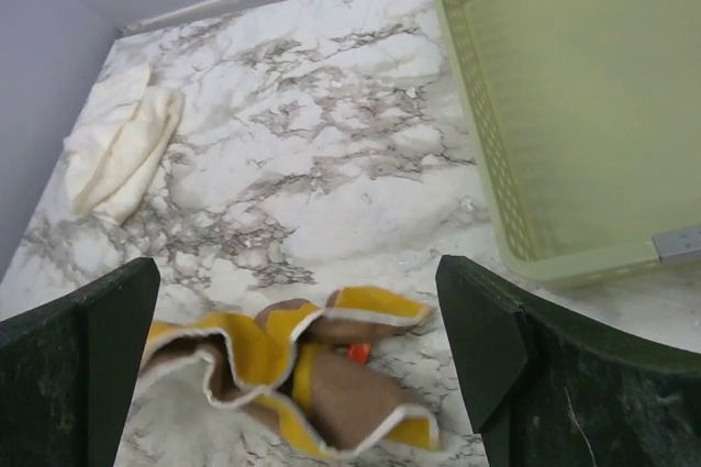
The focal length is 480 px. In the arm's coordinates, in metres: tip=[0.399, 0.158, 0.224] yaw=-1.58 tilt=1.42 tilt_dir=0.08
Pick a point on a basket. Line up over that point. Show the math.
Basket: pixel (612, 35)
Spot straight below the gripper: (480, 369)
Gap right in the image ≈ 0.137 m
Gap up in the image ≈ 0.213 m
Image right, in the arm's axes = (cos(yaw), sin(yaw)) = (cos(-1.58), sin(-1.58)) = (-0.009, -1.000)
Image up, in the arm's axes = (-sin(yaw), cos(yaw)) = (1.000, -0.009)
Move = gap right × image right + gap up × image up = 0.137 × (-0.009, -1.000) + 0.213 × (1.000, -0.009) = (0.212, -0.139) m
New position = tip + move = (0.399, 0.158) + (0.212, -0.139) = (0.611, 0.019) m
Length of the move = √(0.212² + (-0.139)²) = 0.254 m
Already lined up (within 0.02 m)? 0.254 ≥ 0.02, so no
